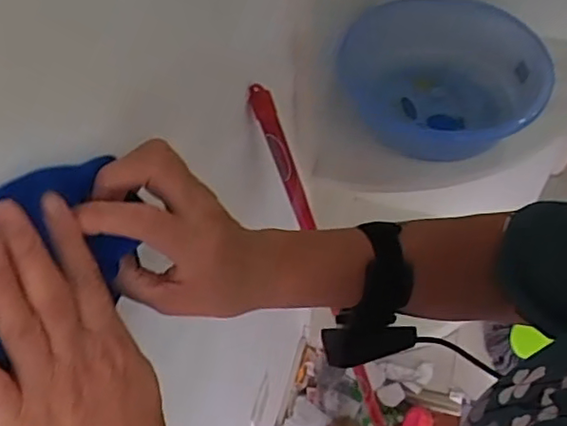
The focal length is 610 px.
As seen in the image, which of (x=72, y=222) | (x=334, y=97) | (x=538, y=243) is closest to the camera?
(x=72, y=222)

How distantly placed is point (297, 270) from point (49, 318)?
0.173 m

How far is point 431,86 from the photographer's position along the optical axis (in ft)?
3.546

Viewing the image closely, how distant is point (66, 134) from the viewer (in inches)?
25.55

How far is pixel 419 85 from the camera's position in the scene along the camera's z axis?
108.0 cm

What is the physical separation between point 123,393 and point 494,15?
3.068 ft

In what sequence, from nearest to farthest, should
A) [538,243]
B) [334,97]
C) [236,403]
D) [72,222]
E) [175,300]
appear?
[72,222] < [175,300] < [538,243] < [334,97] < [236,403]

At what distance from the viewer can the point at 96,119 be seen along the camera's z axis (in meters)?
0.641

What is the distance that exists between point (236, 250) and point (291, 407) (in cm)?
112.6

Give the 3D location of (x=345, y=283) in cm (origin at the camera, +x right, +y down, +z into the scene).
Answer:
(4.4, 5.1, 43.4)

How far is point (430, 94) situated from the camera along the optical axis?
3.572 feet

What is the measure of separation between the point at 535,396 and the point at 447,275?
0.159 metres

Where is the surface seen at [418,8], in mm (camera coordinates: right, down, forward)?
(228, -346, 1026)

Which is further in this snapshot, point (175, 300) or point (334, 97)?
point (334, 97)

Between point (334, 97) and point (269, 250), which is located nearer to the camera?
point (269, 250)

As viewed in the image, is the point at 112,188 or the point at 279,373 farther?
the point at 279,373

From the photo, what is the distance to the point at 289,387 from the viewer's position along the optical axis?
56.25 inches

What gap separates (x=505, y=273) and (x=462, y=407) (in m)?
1.120

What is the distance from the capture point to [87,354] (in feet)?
1.046

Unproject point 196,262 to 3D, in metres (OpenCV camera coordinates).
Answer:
(-0.051, 0.029, 0.354)

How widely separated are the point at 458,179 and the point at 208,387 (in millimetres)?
744

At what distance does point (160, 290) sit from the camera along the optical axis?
37.7 cm

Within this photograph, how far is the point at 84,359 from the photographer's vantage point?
31.7 cm
